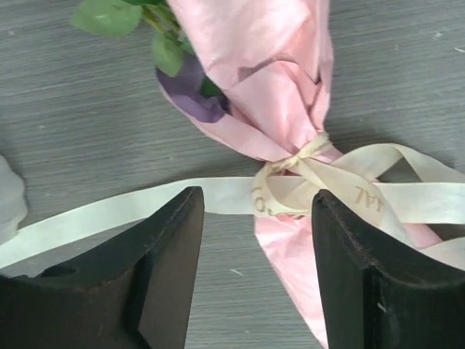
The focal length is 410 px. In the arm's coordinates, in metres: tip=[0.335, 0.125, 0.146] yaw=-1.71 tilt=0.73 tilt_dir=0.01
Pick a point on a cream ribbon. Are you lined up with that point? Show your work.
Cream ribbon: pixel (437, 200)
Going straight down, the gripper lands at: (277, 155)
Gap right in the picture ≈ 0.092 m
Gap up in the picture ≈ -0.024 m
Picture right, in the arm's axes = (cos(yaw), sin(yaw)) = (cos(-1.71), sin(-1.71)) = (-0.139, -0.990)
Picture up, in the arm's axes = (-sin(yaw), cos(yaw)) = (0.990, -0.139)
Move = gap right · picture right + gap up · picture up = 0.092 · (-0.139, -0.990) + (-0.024) · (0.990, -0.139) = (-0.037, -0.088) m
Goal = tip + move = (0.335, 0.125) + (-0.037, -0.088) = (0.298, 0.037) m
Distance to move = √((-0.037)² + (-0.088)²) = 0.095 m
Lined up (within 0.02 m)? 0.095 ≥ 0.02, so no
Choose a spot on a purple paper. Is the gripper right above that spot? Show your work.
Purple paper: pixel (181, 85)
Going straight down, the gripper lands at: (277, 155)
Gap right in the picture ≈ -0.057 m
Gap up in the picture ≈ 0.041 m
Picture right, in the arm's axes = (cos(yaw), sin(yaw)) = (cos(-1.71), sin(-1.71)) = (-0.139, -0.990)
Picture up, in the arm's axes = (-sin(yaw), cos(yaw)) = (0.990, -0.139)
Move = gap right · picture right + gap up · picture up = -0.057 · (-0.139, -0.990) + 0.041 · (0.990, -0.139) = (0.049, 0.051) m
Goal = tip + move = (0.335, 0.125) + (0.049, 0.051) = (0.384, 0.176) m
Distance to move = √(0.049² + 0.051²) = 0.071 m
Lined up (within 0.02 m)? 0.071 ≥ 0.02, so no
